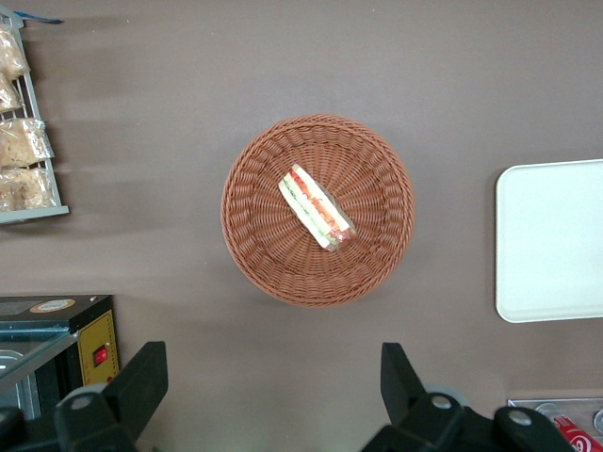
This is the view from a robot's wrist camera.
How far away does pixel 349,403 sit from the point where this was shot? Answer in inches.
~26.0 inches
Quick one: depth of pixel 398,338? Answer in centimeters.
~63.9 centimeters
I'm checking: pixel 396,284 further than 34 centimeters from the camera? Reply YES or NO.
YES
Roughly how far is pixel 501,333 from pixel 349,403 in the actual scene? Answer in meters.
~0.296 meters
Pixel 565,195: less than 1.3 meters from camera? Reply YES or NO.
YES
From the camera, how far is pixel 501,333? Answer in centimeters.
~63.3 centimeters
